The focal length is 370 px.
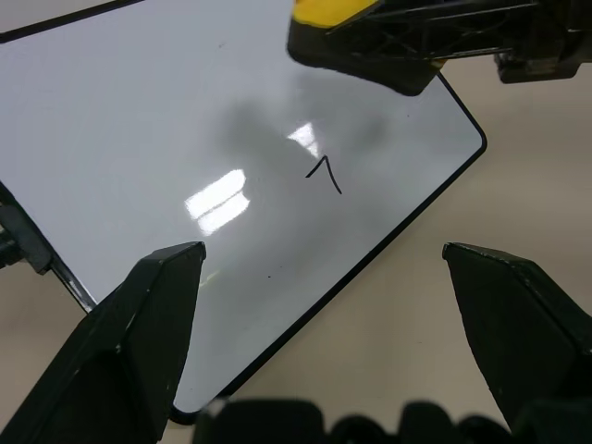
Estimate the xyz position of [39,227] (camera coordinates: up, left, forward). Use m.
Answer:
(-0.002, 0.104, 0.146)

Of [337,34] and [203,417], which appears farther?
[337,34]

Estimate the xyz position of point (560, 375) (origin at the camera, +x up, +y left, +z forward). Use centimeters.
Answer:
(-2.6, -4.6, 6.2)

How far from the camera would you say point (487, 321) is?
83 millimetres

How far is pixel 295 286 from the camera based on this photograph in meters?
0.20

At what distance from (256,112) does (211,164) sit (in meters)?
0.04

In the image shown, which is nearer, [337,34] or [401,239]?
[337,34]

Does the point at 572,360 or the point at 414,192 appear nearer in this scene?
the point at 572,360

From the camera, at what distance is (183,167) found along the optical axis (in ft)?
0.63

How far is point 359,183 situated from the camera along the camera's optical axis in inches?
9.45

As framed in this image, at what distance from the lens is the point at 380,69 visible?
136 millimetres

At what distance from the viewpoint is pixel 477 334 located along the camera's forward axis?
87 mm

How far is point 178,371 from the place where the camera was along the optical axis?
0.08 meters

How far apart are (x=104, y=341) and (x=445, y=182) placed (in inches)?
9.94

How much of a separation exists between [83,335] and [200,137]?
15.7cm

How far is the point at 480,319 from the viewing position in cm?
8.6

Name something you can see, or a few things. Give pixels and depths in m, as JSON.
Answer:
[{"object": "eraser", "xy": [360, 46], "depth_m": 0.124}]

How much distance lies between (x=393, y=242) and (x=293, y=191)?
0.07 meters
